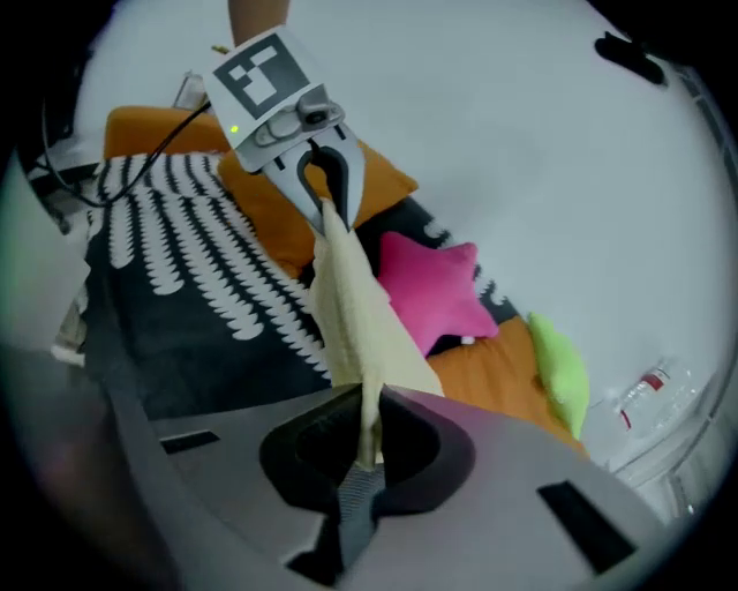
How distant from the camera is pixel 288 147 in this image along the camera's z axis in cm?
11.6

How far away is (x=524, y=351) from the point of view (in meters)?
0.325

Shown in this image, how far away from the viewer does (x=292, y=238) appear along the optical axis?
332 millimetres

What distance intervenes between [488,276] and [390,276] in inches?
12.79

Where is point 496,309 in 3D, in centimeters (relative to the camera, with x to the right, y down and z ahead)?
(35.2, 3.9, 42.9)

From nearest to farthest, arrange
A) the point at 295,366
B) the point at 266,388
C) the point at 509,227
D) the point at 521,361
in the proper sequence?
the point at 266,388 → the point at 295,366 → the point at 521,361 → the point at 509,227

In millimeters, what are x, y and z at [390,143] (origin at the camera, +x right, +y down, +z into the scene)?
(58, -481, 442)

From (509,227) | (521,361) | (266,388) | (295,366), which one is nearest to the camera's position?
(266,388)

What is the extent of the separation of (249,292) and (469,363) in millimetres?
449

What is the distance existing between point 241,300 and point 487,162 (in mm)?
683

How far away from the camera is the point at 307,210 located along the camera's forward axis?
0.512 feet

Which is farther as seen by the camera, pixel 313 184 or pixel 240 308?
pixel 313 184

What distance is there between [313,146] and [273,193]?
0.848 feet

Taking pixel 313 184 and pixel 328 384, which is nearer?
pixel 328 384

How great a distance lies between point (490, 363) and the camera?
1.022 feet

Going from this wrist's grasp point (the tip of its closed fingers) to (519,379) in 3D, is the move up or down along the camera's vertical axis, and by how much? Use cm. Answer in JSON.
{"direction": "down", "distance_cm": 11.9}

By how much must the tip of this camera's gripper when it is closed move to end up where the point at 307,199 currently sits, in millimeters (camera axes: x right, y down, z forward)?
(-56, -148, 44)

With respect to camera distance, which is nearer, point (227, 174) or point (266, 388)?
point (266, 388)

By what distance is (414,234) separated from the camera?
0.448 m

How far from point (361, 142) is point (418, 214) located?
0.247 meters

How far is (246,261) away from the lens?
0.297 m

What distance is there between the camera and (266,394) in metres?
0.195

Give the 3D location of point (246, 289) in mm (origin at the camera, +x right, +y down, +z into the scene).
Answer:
(-222, -12, 268)

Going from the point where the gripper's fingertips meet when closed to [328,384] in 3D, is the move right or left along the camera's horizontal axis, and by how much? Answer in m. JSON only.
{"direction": "left", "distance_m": 0.061}

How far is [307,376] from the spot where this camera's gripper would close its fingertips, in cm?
18.0

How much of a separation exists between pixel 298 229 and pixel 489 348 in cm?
49.0

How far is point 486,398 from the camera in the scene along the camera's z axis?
0.865 feet
